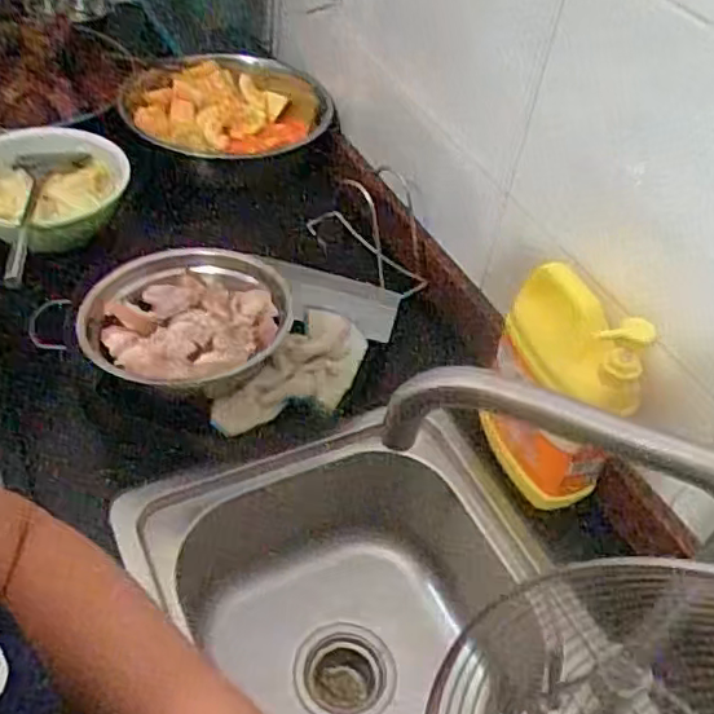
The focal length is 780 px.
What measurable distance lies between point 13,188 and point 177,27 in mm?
584

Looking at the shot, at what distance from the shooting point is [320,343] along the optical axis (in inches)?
33.33

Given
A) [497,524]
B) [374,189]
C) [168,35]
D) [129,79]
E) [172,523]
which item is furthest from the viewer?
[168,35]

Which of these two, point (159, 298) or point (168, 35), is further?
point (168, 35)

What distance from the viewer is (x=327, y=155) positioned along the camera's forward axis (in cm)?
105.3

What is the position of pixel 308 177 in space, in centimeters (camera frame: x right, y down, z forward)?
(-6.5, -24.2, 105.3)

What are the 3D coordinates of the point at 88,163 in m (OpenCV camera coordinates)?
(-0.356, -0.257, 1.037)

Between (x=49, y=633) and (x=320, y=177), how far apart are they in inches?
31.44

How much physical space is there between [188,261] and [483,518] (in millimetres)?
431

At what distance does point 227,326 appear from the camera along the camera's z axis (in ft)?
2.602

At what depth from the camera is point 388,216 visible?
102.8cm

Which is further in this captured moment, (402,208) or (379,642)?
(402,208)

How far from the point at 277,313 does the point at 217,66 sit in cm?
56.8

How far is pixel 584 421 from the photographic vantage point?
0.436 metres

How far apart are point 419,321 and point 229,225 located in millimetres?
358

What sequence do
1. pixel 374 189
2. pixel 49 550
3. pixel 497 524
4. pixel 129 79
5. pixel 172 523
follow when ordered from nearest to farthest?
pixel 49 550
pixel 172 523
pixel 497 524
pixel 374 189
pixel 129 79

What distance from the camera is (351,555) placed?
0.908 m

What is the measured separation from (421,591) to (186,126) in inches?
29.55

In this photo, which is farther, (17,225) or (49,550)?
(17,225)

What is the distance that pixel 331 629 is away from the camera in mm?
890

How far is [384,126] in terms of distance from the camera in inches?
47.03

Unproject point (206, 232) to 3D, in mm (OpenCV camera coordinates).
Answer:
(-219, -182, 1137)

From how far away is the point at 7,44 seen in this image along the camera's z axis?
1170 mm
